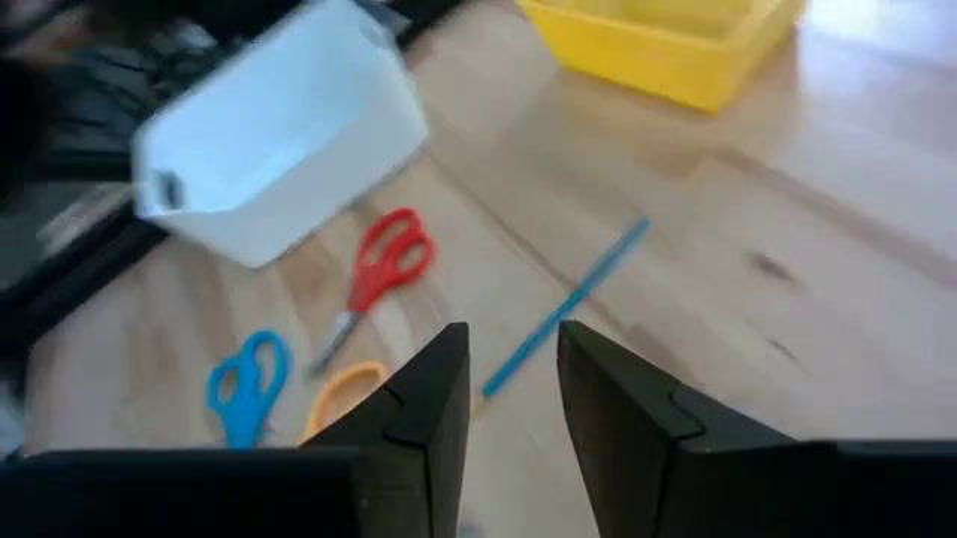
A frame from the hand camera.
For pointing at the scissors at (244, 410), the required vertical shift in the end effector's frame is down.
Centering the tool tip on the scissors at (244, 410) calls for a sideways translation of 15.0 cm to the left.
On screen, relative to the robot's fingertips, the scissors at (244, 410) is lower.
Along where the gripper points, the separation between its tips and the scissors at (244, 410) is 14.6 cm.
